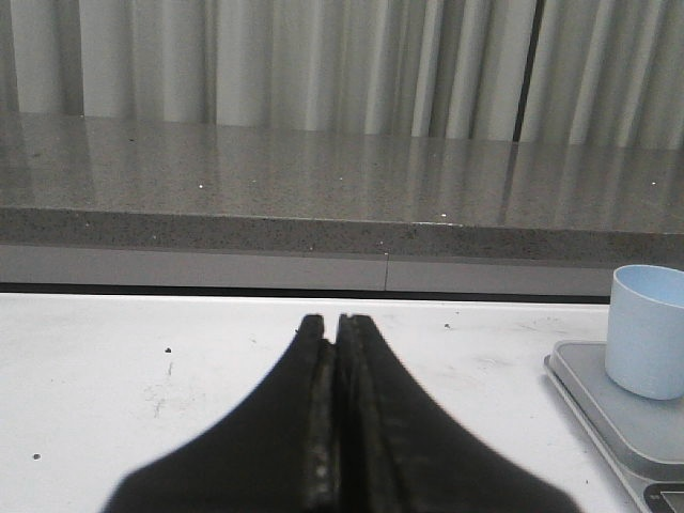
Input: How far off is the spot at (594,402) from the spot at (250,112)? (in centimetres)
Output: roughly 95.1 centimetres
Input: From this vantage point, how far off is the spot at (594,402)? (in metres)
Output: 0.390 metres, roughly.
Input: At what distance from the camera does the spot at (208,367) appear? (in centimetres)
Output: Close to 46.2 centimetres.
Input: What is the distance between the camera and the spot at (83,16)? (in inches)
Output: Estimated at 41.1 inches.
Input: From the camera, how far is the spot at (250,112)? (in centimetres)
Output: About 116.4 centimetres.
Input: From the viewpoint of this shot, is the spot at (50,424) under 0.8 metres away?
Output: Yes
